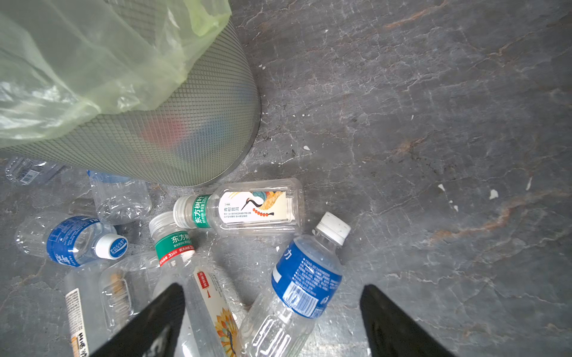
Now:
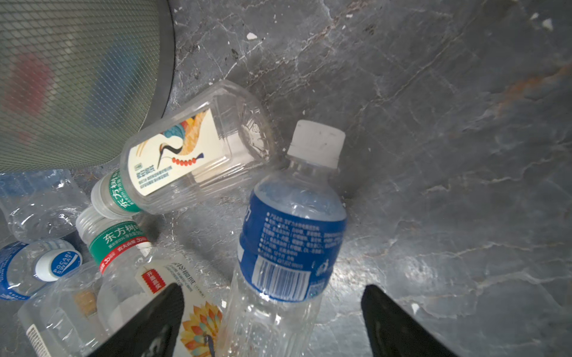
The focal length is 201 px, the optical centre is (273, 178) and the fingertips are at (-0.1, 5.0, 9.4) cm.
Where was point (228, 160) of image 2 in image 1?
[287, 222]
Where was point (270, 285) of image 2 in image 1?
[294, 301]
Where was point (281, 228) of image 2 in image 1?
[310, 269]
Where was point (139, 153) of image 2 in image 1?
[231, 197]
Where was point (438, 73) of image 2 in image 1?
[403, 210]
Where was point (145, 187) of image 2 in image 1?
[227, 218]
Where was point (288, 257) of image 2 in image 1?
[309, 287]
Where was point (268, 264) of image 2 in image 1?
[296, 288]
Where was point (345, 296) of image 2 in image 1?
[326, 332]
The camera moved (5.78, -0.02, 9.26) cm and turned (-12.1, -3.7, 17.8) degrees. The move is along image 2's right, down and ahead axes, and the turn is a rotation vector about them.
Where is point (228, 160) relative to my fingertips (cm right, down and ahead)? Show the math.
Match in image 1: (287, 222)
Lens distortion: small
With the camera's turn undone = (287, 222) rotated by (12.1, 3.7, -17.8) degrees = (306, 171)
Parallax in x = 306 - 228 = 78 px
Pixels from centre = 306 - 273 = 33 px
Depth = (focal length · move right - pixels from centre · move ahead) / parallax = (201 · 5.78 - 33 · 9.26) / 78 = (1161.78 - 305.58) / 78 = 856.2 / 78 = 11.0 cm
Right of the camera = (x - centre x) · depth / focal length = (228 - 273) · 11.0 / 201 = -2.5 cm
Down from the camera = (y - centre y) · depth / focal length = (160 - 178) · 11.0 / 201 = -1.0 cm
Offset = (right, down, depth) - fingertips = (-2.5, -1.0, 11.0) - (-0.1, 5.0, 9.4) = (-2.4, -6.0, 1.6) cm
Between the fingers? no
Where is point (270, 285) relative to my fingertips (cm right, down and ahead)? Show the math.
Match in image 1: (294, 301)
Lens distortion: small
With the camera's turn undone = (294, 301) rotated by (12.1, 3.7, -17.8) degrees = (332, 238)
Parallax in x = 332 - 270 = 62 px
Pixels from centre = 332 - 273 = 59 px
Depth = (focal length · move right - pixels from centre · move ahead) / parallax = (201 · 5.78 - 59 · 9.26) / 62 = (1161.78 - 546.34) / 62 = 615.44 / 62 = 9.9 cm
Right of the camera ≈ -0.2 cm
Down from the camera ≈ 4.9 cm
Offset = (right, down, depth) - fingertips = (-0.2, 4.9, 9.9) - (-0.1, 5.0, 9.4) = (-0.1, -0.1, 0.5) cm
Between the fingers? yes
